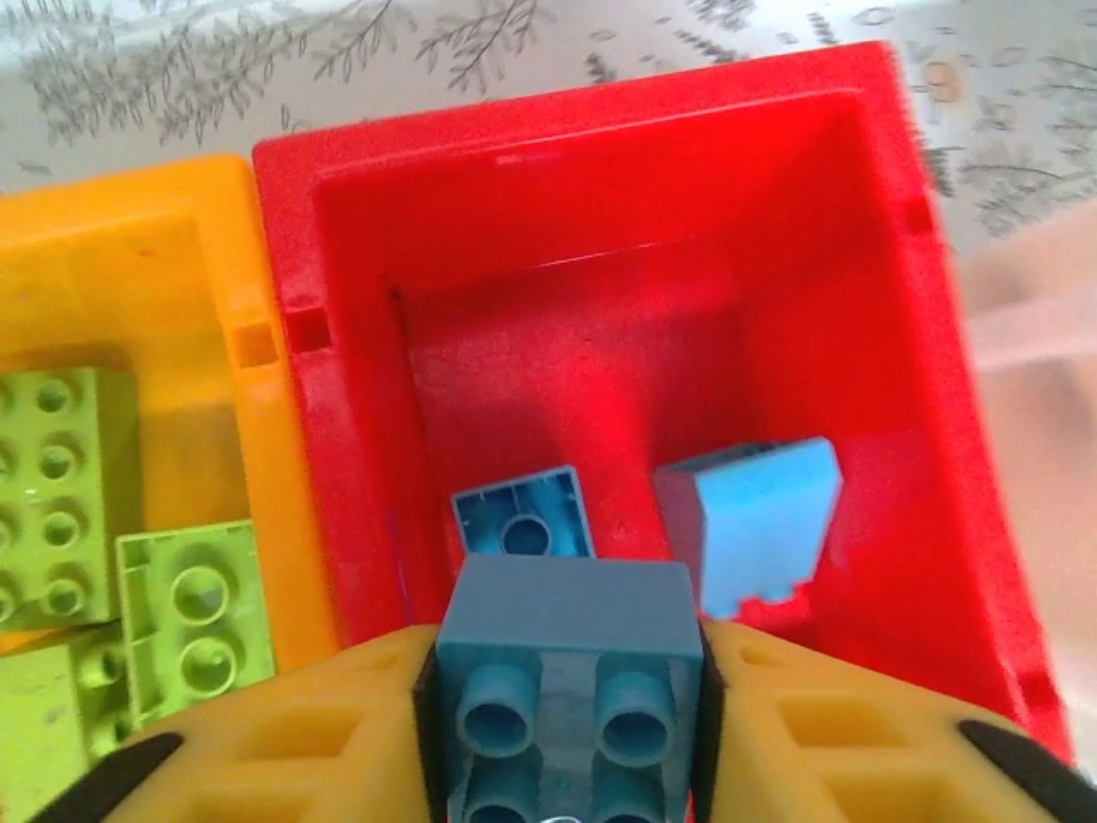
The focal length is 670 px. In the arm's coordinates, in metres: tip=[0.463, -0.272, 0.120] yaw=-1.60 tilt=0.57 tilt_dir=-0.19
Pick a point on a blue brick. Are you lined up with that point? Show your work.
Blue brick: pixel (569, 635)
Spot straight below the gripper: (567, 656)
Error right in the image ≈ 0.000 m
Error up in the image ≈ 0.006 m
Image right, in the arm's axes = (cos(yaw), sin(yaw)) = (cos(-1.60), sin(-1.60)) = (-0.029, -1.000)
Image up, in the arm's axes = (-sin(yaw), cos(yaw)) = (1.000, -0.029)
Move = error right × image right + error up × image up = 0.000 × (-0.029, -1.000) + 0.006 × (1.000, -0.029) = (0.006, 0.000) m
New position = tip + move = (0.463, -0.272) + (0.006, 0.000) = (0.469, -0.272) m
Distance to move = √(0.006² + 0.000²) = 0.006 m
Lined up (within 0.02 m)? 0.006 < 0.02, so yes
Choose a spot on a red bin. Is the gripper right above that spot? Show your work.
Red bin: pixel (600, 155)
Spot straight below the gripper: (567, 656)
Error right in the image ≈ 0.011 m
Error up in the image ≈ 0.085 m
Image right, in the arm's axes = (cos(yaw), sin(yaw)) = (cos(-1.60), sin(-1.60)) = (-0.029, -1.000)
Image up, in the arm's axes = (-sin(yaw), cos(yaw)) = (1.000, -0.029)
Move = error right × image right + error up × image up = 0.011 × (-0.029, -1.000) + 0.085 × (1.000, -0.029) = (0.085, -0.013) m
New position = tip + move = (0.463, -0.272) + (0.085, -0.013) = (0.548, -0.285) m
Distance to move = √(0.085² + (-0.013)²) = 0.086 m
Lined up (within 0.02 m)? 0.086 ≥ 0.02, so no
